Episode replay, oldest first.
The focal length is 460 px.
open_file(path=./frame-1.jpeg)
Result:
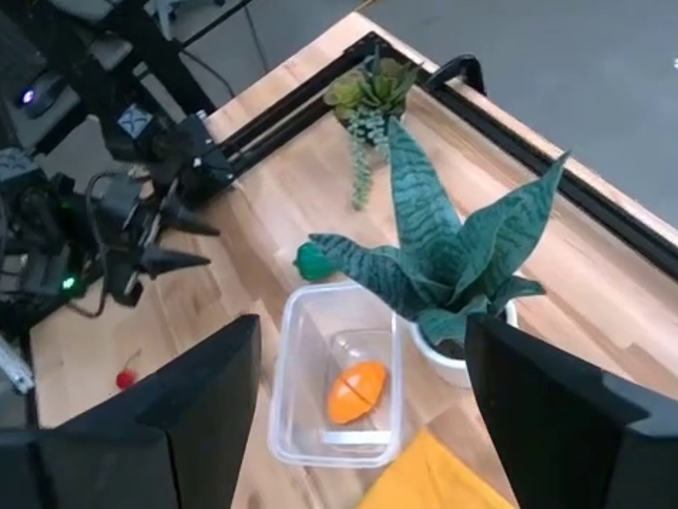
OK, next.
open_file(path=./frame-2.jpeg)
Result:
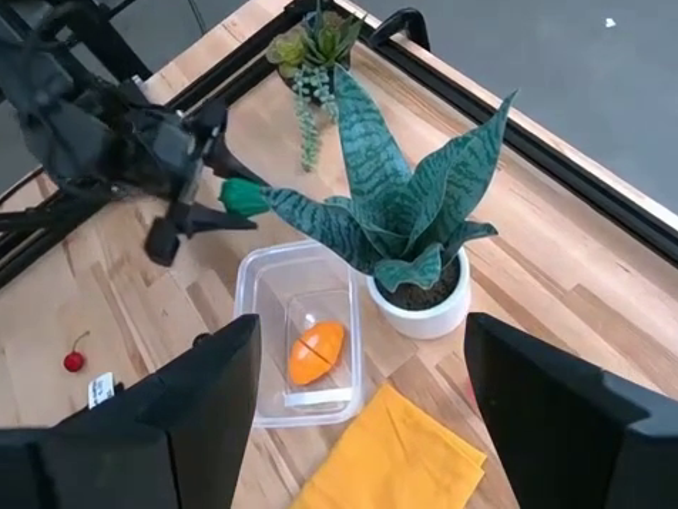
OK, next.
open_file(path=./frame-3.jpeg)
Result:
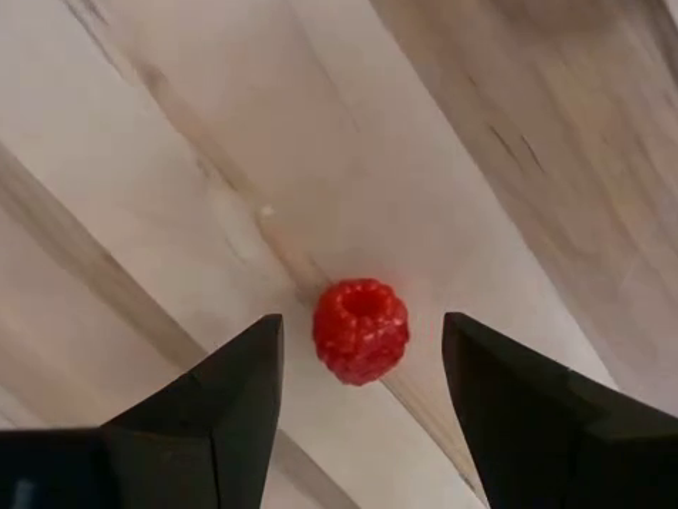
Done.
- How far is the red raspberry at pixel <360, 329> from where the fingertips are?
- 0.4 cm
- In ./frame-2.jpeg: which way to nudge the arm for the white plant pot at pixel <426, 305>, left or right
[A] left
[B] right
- B
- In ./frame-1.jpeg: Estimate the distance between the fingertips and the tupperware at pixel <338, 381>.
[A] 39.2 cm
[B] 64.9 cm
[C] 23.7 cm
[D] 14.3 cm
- A
